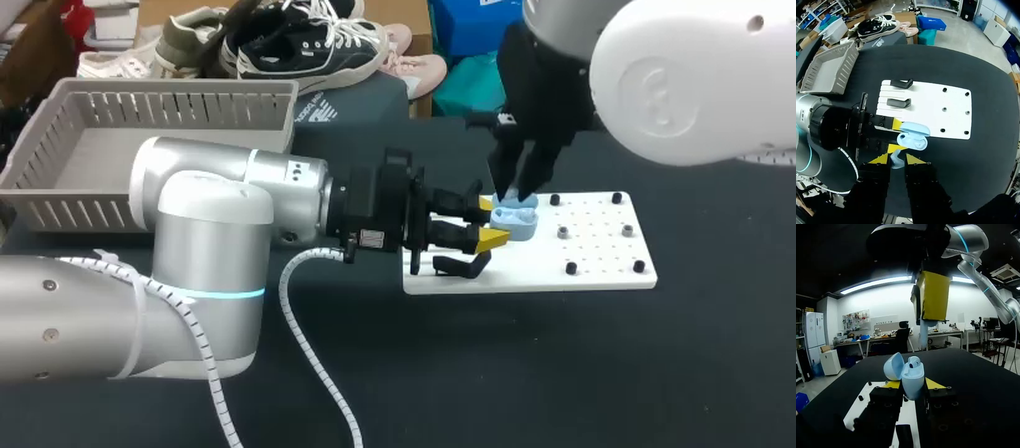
Q1. For this image, determine the depth of the point at column 885, row 111. Give it in centimeters.
A1. 29.0

Q2. Compute the depth of the point at column 924, row 133 in camera coordinates. Give it in centimeters.
A2. 14.3

Q3. Check whether the distance from the camera to the point at column 967, row 179 is below 10 centimeters. (yes/no)
A3. No.

Q4. Which is further off, the point at column 878, row 115 or the point at column 869, row 78?
A4. point at column 869, row 78

